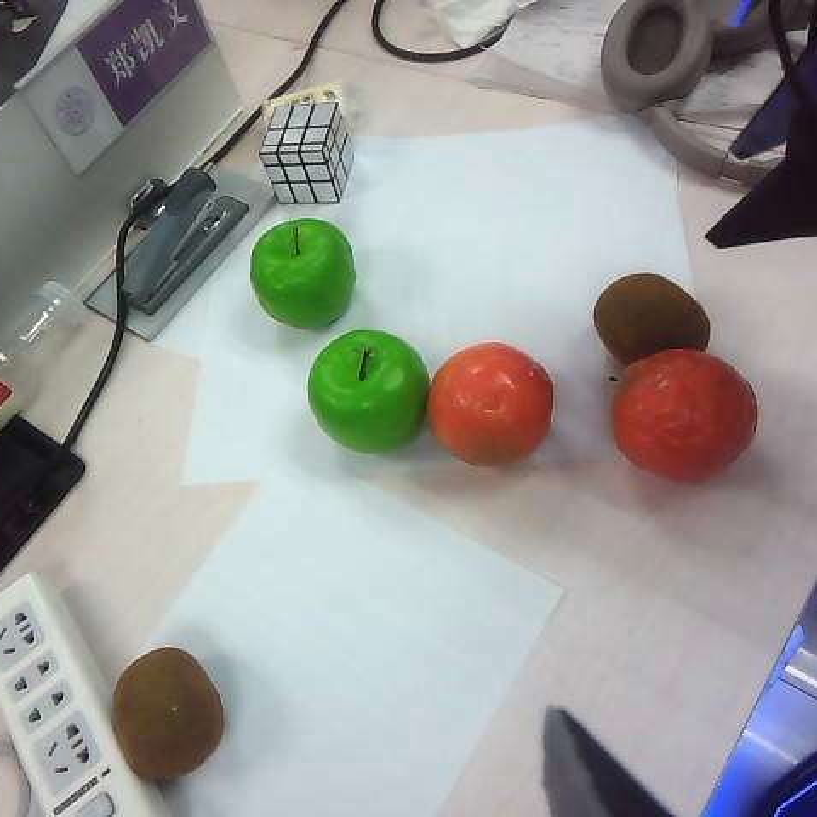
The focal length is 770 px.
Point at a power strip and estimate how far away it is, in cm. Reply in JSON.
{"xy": [45, 688], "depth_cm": 47.6}
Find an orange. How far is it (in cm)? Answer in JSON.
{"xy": [492, 404], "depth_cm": 45.1}
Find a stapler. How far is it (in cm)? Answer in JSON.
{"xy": [181, 237], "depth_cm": 65.4}
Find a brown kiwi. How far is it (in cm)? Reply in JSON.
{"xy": [649, 315], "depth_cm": 48.0}
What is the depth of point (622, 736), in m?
0.413
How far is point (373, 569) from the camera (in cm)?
49.6
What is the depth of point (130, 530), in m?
0.559
